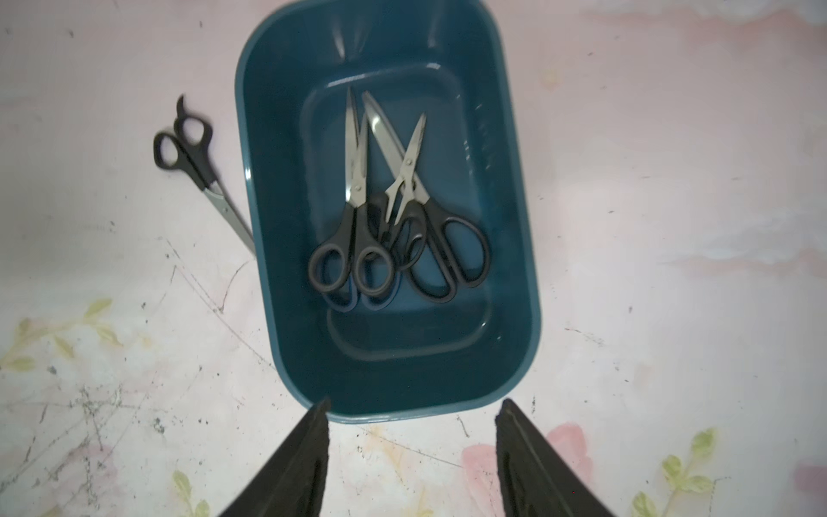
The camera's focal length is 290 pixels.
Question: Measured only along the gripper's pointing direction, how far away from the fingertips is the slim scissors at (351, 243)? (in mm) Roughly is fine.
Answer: 135 mm.

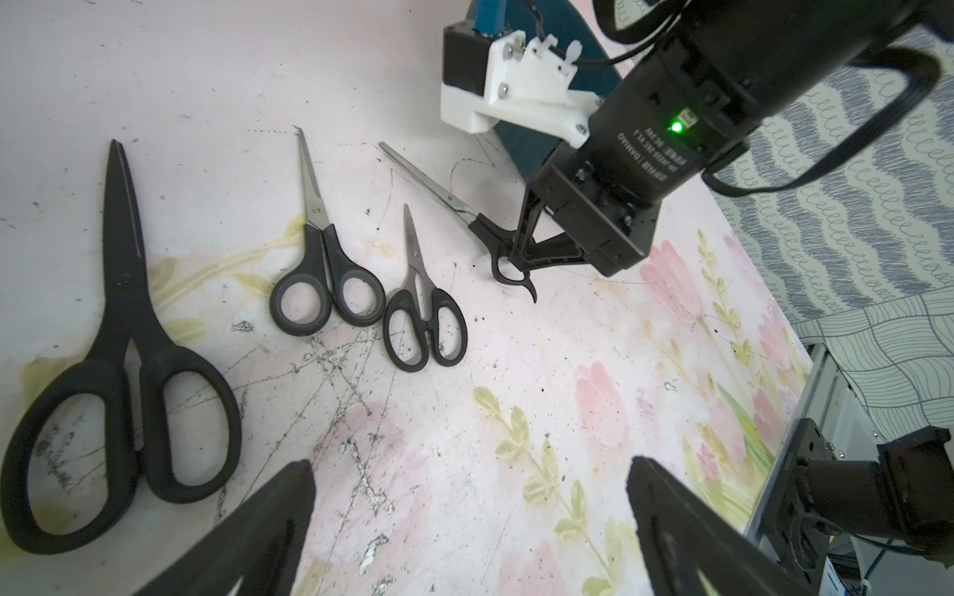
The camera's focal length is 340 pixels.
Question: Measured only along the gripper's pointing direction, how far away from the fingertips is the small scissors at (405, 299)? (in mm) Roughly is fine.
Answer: 137 mm.

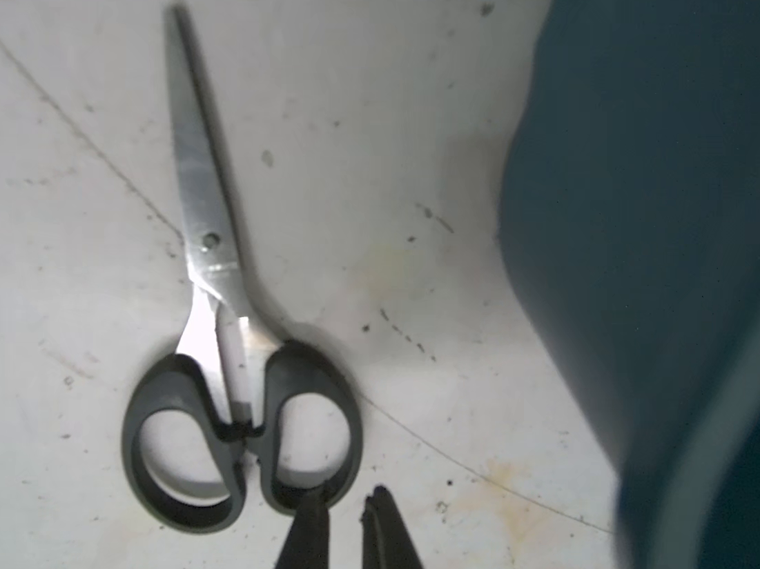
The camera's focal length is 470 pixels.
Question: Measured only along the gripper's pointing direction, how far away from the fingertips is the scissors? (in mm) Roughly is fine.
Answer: 24 mm.

